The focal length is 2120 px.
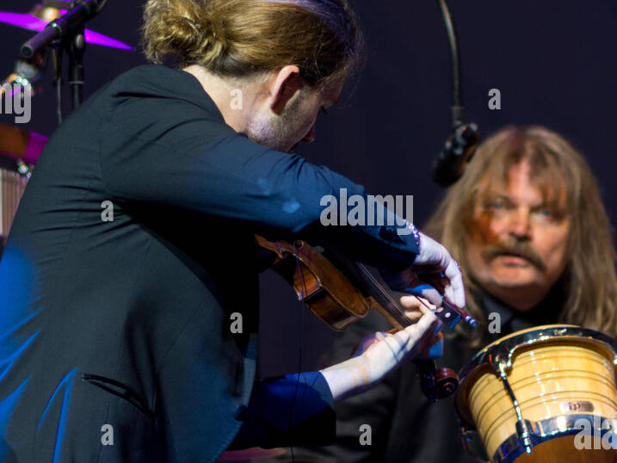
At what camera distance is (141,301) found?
11.5 ft

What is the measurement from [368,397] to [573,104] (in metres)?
2.49

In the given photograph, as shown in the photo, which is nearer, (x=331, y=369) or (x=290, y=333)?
(x=331, y=369)

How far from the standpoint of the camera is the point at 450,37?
6.22 meters

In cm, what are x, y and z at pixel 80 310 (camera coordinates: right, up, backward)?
(-37, -13, -344)

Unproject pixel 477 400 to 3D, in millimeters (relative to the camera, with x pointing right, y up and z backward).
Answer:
(447, -448, -5595)

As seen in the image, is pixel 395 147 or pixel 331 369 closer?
pixel 331 369

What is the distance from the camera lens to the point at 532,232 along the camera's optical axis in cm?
814

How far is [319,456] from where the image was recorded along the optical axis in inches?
293

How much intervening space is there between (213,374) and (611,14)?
6236mm

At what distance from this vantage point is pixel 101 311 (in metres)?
3.44

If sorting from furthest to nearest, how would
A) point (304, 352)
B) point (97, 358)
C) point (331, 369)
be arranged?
point (304, 352) > point (331, 369) > point (97, 358)

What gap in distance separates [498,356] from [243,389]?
1.86 m

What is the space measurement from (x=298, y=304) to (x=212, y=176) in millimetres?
6165

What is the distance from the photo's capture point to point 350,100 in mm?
9356

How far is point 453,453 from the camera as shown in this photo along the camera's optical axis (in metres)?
7.69

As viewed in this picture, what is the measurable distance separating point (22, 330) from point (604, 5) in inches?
253

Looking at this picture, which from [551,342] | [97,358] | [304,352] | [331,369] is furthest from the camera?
[304,352]

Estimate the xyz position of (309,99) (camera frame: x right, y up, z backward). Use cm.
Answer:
(0, 26, -420)

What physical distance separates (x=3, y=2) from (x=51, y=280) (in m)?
5.85

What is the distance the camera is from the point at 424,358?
4785mm

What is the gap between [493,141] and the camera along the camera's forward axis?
28.0ft

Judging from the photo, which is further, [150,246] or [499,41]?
[499,41]
